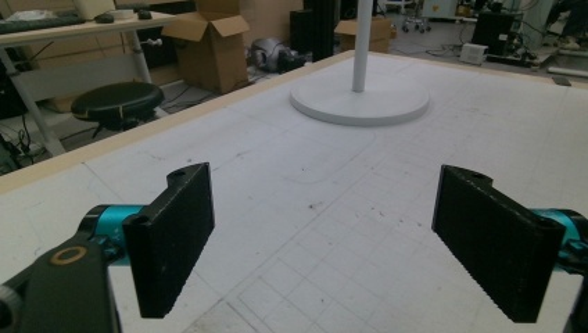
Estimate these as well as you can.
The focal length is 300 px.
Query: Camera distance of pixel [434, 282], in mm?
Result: 199
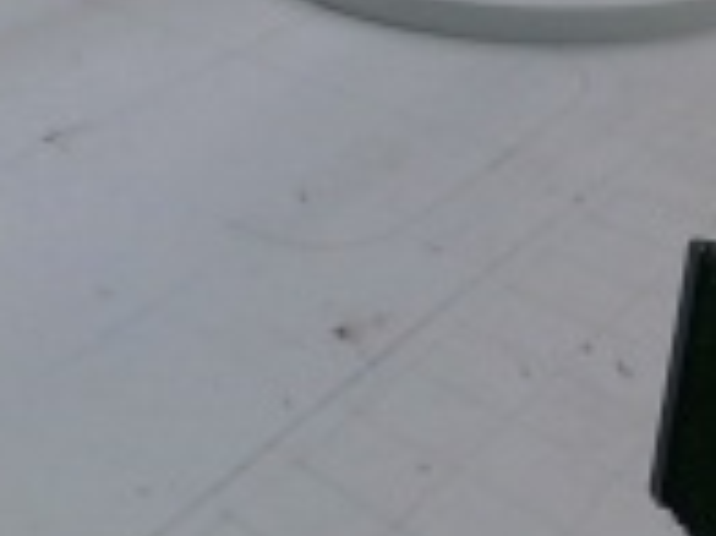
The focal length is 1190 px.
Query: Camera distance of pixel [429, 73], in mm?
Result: 387
